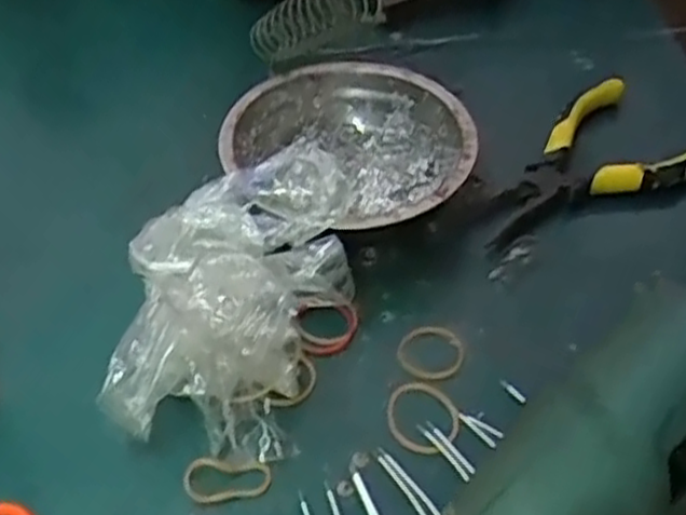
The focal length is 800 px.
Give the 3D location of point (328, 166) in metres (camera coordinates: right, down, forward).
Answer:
(-0.006, -0.040, 0.357)

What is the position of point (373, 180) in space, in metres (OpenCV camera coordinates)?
(0.015, -0.039, 0.406)

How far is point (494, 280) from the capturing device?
392mm

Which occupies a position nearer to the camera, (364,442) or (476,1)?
(364,442)

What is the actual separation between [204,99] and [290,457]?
0.381 meters

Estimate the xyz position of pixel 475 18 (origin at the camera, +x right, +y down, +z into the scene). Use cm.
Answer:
(8.6, -15.6, 52.7)

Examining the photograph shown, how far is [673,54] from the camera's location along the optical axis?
45.4cm

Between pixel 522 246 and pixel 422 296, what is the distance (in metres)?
0.059

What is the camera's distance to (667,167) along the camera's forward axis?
407 mm

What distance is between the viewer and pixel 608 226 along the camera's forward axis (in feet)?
1.387

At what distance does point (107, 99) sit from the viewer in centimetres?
68.6

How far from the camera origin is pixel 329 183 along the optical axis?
35.8 cm

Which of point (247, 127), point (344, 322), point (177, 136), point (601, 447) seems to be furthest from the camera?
point (177, 136)

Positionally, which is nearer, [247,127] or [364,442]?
[364,442]

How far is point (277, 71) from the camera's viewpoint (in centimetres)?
45.0

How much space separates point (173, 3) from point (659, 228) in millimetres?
373

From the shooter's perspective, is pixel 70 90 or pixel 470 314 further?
pixel 70 90

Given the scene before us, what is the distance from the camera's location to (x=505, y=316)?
1.230 ft

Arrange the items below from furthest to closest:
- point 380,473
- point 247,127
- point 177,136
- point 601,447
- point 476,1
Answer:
point 177,136, point 476,1, point 247,127, point 380,473, point 601,447

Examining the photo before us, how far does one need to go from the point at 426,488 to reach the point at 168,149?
1.496ft

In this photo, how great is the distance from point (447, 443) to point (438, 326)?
0.205 ft

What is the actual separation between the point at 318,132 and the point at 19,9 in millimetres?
367

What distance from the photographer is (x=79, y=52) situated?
26.27 inches
